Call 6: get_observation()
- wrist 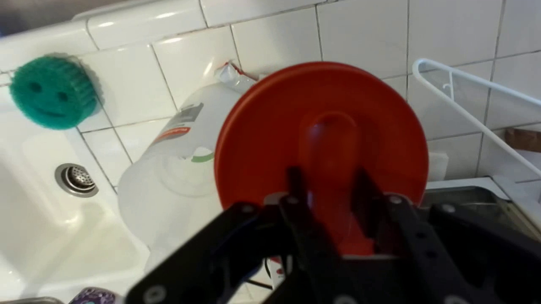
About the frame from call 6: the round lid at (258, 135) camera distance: 16 cm.
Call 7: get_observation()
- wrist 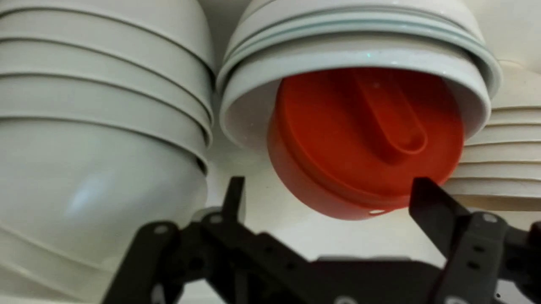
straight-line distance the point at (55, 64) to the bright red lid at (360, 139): 16 cm.
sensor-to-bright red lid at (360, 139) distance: 17 cm.
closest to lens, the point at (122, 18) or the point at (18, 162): The point at (18, 162).
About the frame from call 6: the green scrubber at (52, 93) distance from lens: 42 cm.
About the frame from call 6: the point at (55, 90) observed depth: 42 cm.
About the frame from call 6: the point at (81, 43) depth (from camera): 42 cm.
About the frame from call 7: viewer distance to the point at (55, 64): 15 cm.
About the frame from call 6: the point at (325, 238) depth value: 10 cm.
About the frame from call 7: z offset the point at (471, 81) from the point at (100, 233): 2 cm.
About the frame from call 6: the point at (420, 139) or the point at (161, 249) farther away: The point at (161, 249).
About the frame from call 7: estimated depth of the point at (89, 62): 15 cm.
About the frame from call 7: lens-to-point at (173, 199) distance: 17 cm.
